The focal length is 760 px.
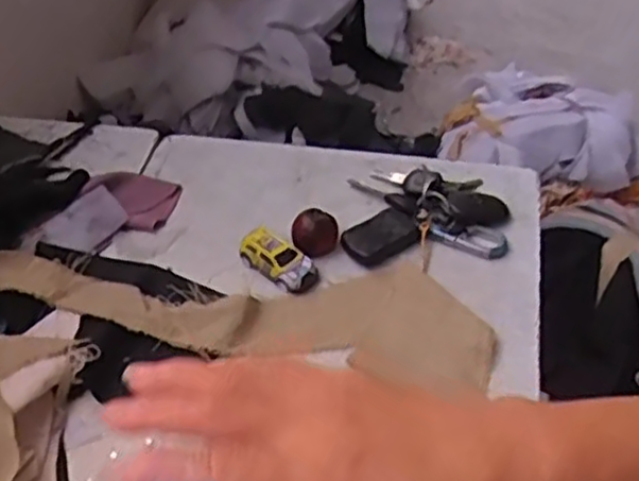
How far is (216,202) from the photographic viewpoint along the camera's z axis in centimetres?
64.5

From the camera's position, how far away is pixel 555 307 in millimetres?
1005

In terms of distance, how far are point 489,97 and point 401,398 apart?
43.30 inches

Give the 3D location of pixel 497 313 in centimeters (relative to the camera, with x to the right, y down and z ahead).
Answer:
(12.6, 5.2, 53.8)

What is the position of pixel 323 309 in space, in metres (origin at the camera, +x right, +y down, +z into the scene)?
(0.003, 0.050, 0.547)

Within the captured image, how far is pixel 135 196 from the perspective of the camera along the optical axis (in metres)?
0.620

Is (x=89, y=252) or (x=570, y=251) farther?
(x=570, y=251)

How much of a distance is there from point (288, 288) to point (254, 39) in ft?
2.620

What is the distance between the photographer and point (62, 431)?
1.606 ft

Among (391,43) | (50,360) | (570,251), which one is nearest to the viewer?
(50,360)

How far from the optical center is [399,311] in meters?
0.533

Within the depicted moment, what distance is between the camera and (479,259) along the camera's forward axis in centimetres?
57.2

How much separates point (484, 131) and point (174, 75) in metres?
0.534

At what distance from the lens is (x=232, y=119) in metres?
1.252

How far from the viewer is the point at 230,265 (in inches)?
22.80

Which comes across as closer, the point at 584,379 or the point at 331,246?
the point at 331,246

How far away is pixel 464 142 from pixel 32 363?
86.3 centimetres

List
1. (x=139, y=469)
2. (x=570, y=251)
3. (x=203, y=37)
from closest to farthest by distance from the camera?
(x=139, y=469)
(x=570, y=251)
(x=203, y=37)

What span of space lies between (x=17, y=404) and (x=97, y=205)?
185 mm

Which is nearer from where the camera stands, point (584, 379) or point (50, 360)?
point (50, 360)

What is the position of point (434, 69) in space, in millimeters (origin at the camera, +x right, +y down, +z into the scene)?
(228, -338, 1501)

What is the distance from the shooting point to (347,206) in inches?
24.71

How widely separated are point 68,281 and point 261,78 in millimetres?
783
